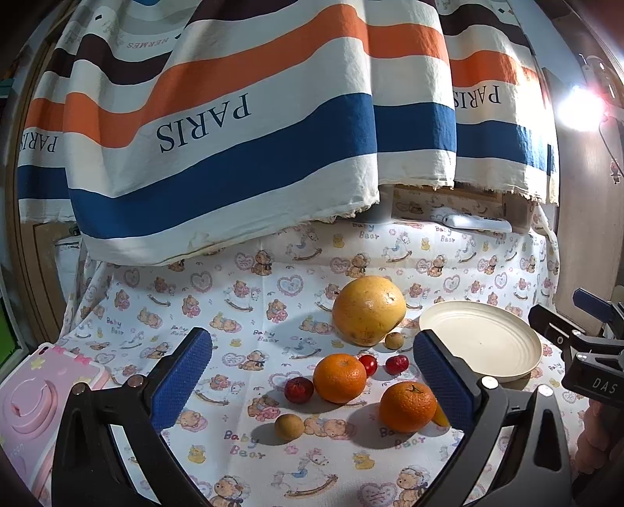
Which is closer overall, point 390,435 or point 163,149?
point 390,435

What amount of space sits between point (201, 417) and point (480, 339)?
1.170ft

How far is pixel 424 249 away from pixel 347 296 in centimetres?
15.1

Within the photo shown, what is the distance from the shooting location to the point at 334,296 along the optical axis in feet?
1.13

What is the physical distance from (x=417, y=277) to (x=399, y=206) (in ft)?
0.48

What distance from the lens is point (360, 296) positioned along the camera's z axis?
26.0 centimetres

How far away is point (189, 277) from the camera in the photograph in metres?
0.32

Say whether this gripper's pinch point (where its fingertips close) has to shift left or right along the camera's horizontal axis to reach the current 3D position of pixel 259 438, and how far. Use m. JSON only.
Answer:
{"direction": "left", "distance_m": 0.043}

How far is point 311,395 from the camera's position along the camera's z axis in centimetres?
20.8

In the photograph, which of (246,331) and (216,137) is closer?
(216,137)

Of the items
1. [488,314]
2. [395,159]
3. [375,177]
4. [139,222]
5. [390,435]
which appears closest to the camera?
[390,435]

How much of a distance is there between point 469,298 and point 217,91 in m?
0.51

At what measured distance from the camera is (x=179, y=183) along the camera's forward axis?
244 mm

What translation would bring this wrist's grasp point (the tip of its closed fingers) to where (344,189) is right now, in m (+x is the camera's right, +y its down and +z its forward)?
(0.030, -0.098, 0.076)

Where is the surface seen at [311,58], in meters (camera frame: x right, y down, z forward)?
(0.001, -0.222, 0.194)

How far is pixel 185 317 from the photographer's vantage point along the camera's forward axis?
1.055ft

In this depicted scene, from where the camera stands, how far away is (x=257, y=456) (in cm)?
13.7

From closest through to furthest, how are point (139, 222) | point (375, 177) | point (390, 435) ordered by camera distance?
point (390, 435) → point (375, 177) → point (139, 222)

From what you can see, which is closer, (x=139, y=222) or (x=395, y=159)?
(x=139, y=222)

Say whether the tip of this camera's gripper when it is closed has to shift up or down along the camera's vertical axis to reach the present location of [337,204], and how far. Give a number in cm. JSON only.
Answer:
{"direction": "up", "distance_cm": 8.5}

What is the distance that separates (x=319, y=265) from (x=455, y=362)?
263mm

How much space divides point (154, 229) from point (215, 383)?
0.19 m

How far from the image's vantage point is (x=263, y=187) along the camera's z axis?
9.65 inches

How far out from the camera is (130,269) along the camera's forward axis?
12.19 inches

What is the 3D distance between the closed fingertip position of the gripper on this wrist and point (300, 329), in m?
0.21

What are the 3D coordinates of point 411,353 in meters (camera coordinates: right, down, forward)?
(0.127, 0.118, 0.267)

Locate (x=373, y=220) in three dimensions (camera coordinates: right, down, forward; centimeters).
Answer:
(8.9, -5.8, 33.2)
